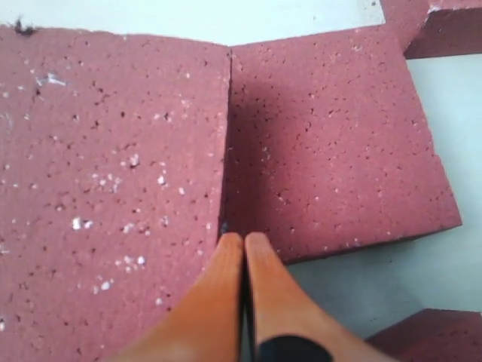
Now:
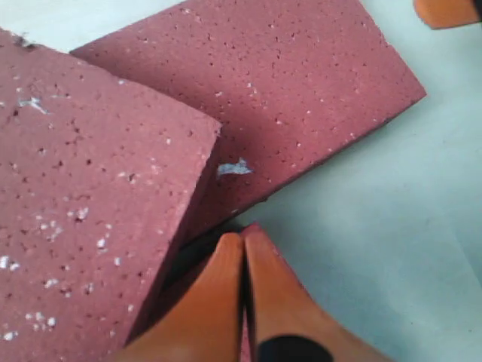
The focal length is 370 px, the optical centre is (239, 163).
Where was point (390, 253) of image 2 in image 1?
out of view
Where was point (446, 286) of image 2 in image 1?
out of view
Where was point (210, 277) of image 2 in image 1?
on the gripper
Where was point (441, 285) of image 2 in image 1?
out of view
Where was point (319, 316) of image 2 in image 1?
on the gripper
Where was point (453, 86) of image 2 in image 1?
out of view
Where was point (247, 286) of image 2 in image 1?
on the gripper
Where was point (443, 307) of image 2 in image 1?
out of view
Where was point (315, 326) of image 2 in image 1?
on the gripper
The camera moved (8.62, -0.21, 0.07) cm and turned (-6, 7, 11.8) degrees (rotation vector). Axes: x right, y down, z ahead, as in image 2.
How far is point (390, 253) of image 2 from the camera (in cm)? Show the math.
Same point in image 1: out of view, so can't triangulate
Estimated depth ≈ 23.3 cm
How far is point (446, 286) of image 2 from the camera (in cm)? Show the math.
Same point in image 1: out of view, so can't triangulate
Estimated depth ≈ 23.1 cm
